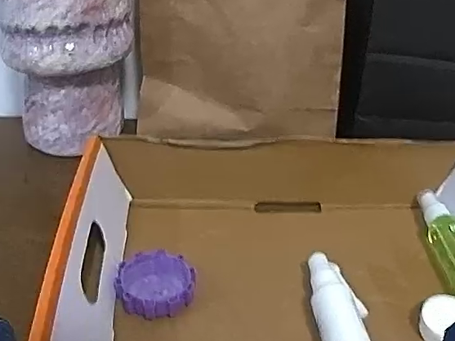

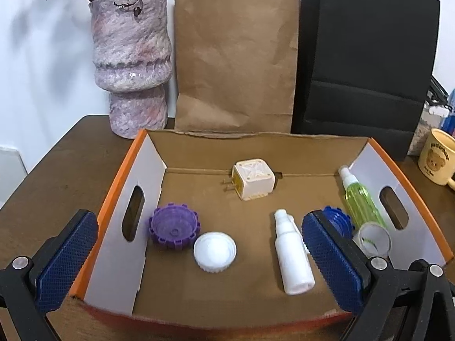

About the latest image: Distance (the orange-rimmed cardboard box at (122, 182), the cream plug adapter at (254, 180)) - 0.15 meters
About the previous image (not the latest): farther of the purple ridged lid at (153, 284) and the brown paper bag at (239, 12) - The brown paper bag
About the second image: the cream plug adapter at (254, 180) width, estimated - 0.05 meters
